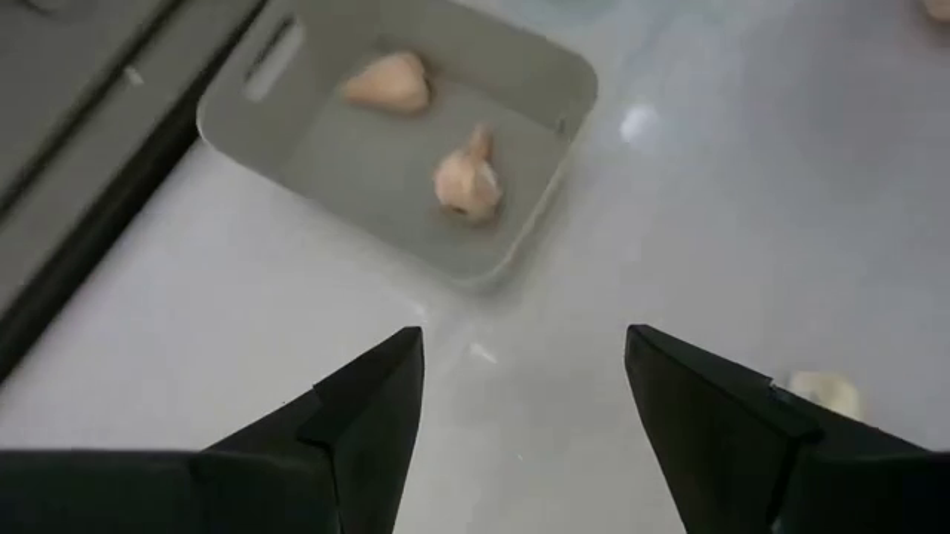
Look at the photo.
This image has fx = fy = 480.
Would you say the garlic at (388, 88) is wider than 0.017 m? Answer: Yep.
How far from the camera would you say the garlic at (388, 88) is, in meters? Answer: About 0.310 m from the camera.
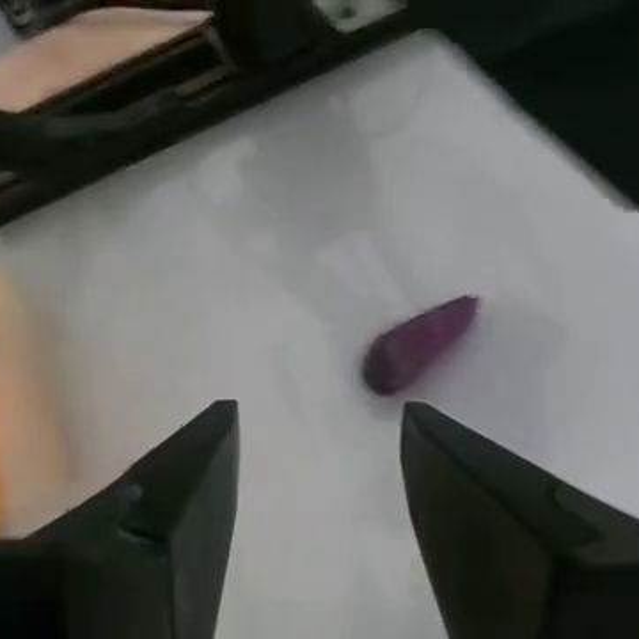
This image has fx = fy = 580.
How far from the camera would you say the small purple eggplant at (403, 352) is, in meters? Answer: About 0.219 m from the camera.
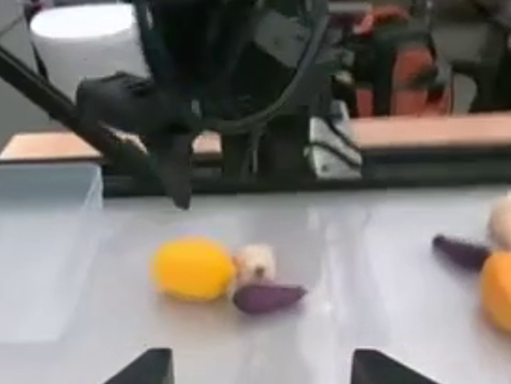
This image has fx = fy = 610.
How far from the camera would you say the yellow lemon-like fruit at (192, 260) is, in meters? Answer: About 0.496 m from the camera.
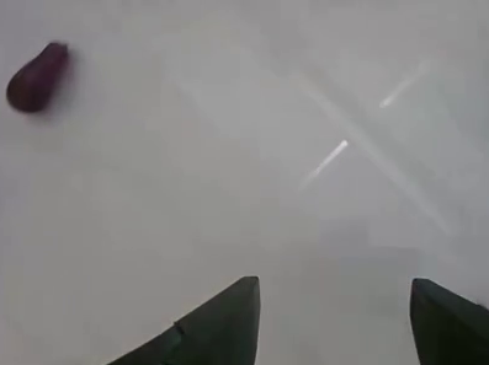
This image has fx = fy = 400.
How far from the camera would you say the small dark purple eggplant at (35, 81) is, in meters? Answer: About 0.288 m from the camera.
